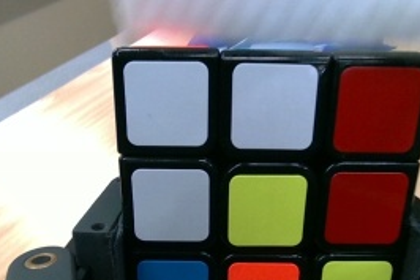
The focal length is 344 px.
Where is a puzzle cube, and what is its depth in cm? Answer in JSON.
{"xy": [272, 185], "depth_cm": 7.5}
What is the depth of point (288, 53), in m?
0.068
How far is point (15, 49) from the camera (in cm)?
134.1
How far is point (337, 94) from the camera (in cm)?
6.8
